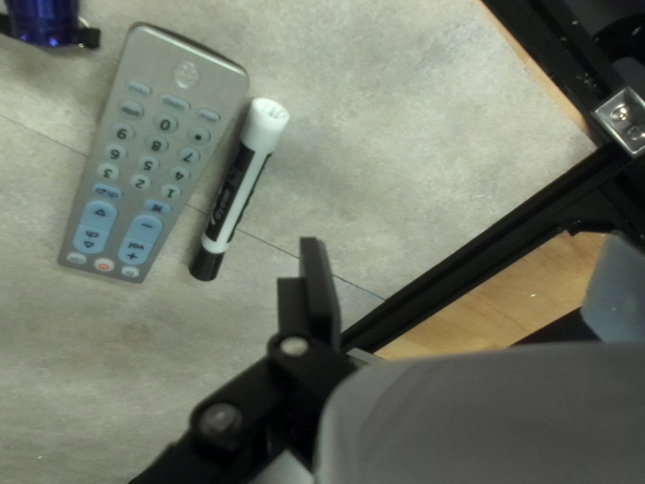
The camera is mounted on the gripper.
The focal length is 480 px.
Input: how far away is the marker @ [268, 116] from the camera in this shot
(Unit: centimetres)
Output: 22 cm, roughly.
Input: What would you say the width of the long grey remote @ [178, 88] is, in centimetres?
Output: Around 5 cm across.
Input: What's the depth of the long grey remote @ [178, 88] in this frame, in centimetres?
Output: I'd estimate 19 cm.
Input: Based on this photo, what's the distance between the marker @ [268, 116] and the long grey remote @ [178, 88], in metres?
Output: About 0.04 m apart.
